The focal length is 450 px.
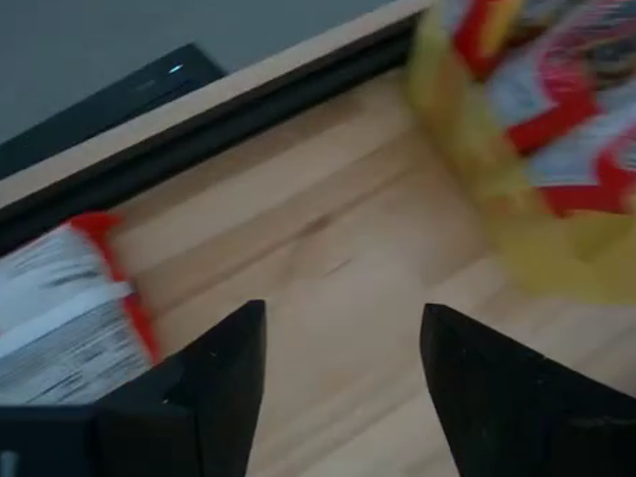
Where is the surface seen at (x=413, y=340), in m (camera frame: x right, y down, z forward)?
(0.056, 0.060, 0.266)

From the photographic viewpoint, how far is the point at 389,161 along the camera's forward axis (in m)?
0.282

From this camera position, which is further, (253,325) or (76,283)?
(76,283)

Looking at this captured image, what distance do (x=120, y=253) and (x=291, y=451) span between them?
0.142 m

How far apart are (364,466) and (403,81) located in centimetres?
23.3

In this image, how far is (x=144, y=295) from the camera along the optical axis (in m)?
0.244

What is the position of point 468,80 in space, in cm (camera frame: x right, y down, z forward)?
(7.8, -8.2, 23.6)

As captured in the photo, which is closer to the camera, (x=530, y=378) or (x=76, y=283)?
(x=530, y=378)

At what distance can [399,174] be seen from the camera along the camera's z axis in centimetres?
28.2

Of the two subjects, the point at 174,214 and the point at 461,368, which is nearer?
the point at 461,368

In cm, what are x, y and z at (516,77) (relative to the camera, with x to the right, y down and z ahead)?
(9.3, -7.6, 21.5)

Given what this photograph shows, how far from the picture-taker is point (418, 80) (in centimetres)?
27.4

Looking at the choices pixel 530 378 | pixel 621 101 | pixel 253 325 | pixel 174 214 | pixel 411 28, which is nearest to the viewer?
pixel 530 378

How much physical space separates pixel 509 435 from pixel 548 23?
198 mm

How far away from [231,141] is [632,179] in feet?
0.641

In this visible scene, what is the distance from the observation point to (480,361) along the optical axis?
77 mm

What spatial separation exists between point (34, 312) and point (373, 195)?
188mm

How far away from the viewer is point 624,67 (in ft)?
0.681

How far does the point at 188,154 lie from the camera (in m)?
0.247

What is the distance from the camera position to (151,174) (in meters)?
0.242

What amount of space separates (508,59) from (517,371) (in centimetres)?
18.9

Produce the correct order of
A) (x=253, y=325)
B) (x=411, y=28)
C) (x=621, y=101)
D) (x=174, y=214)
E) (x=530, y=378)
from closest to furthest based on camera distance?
(x=530, y=378) → (x=253, y=325) → (x=621, y=101) → (x=174, y=214) → (x=411, y=28)

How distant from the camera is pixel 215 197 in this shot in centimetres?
25.9
